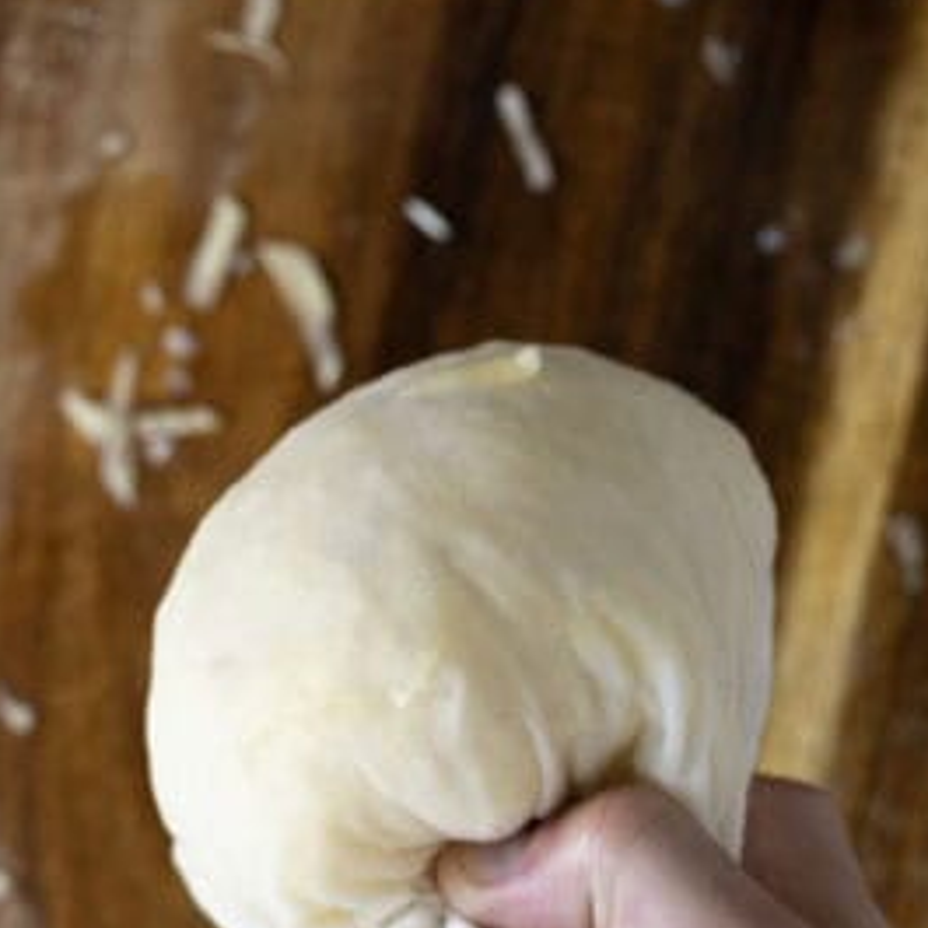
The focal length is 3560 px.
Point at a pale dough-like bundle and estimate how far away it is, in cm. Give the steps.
Pixel: (453, 639)
Endpoints: (173, 842), (733, 435)
Size in pixels = √((733 - 173)² + (842 - 435)²) = 692 px
True size ≈ 11.9 cm
Depth = focal length · true size / size in pixels = 3560 · 11.9 / 692 = 61.2 cm
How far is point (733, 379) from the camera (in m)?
0.826
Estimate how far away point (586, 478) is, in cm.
61.4
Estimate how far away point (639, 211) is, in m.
0.829
